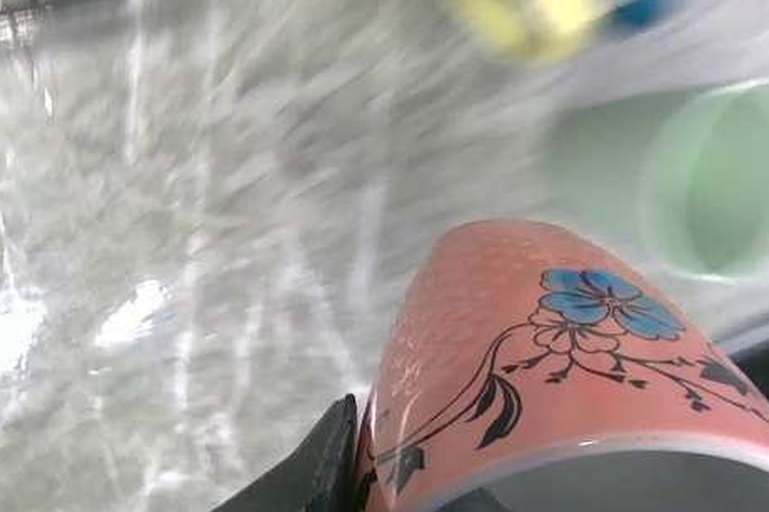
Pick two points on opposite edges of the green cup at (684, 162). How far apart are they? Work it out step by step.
True size ≈ 7.6 cm
Endpoints: (675, 90), (699, 277)
Size in pixels = √((699 − 675)² + (277 − 90)²) = 189 px
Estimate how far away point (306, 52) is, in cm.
28.2
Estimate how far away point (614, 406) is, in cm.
8.5
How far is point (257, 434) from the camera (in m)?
0.333
